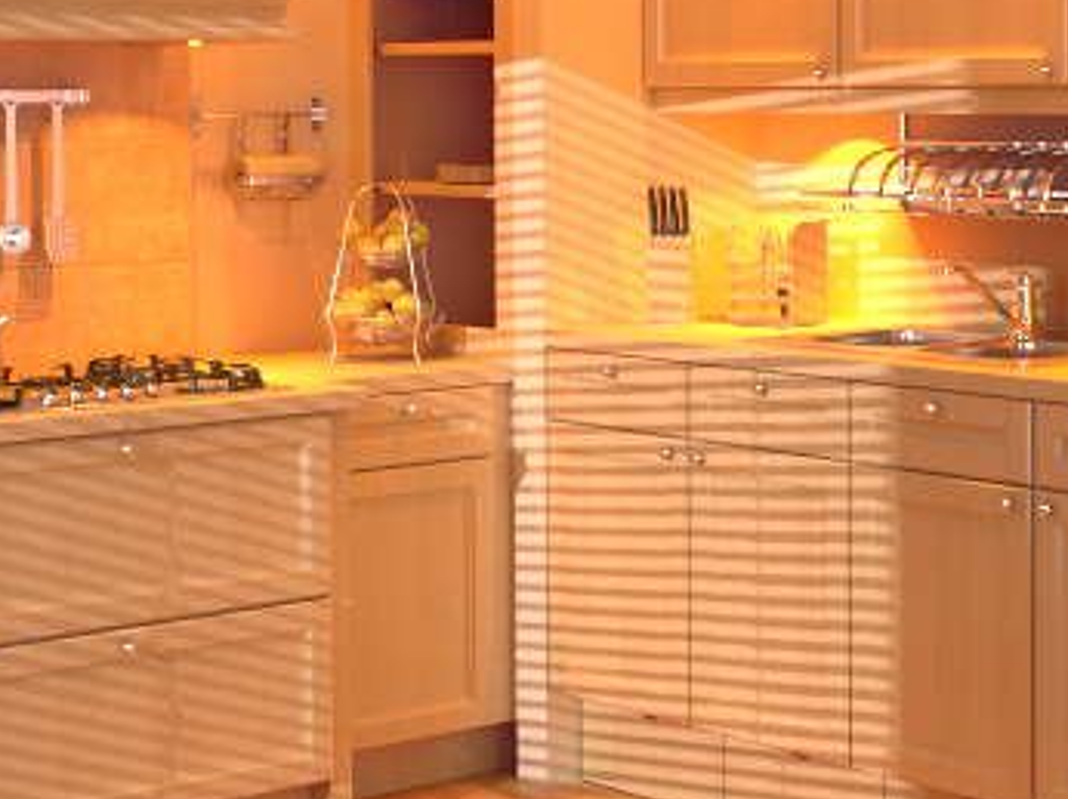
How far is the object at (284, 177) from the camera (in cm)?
594.0
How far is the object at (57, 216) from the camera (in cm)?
545.7
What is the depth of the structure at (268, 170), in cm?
594.7
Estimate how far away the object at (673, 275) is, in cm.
575.9
